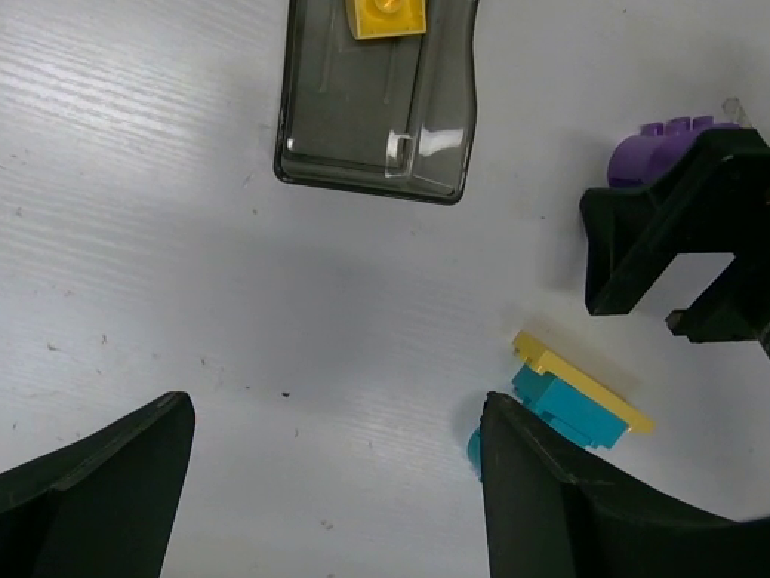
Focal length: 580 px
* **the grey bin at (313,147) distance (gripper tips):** 0.180 metres
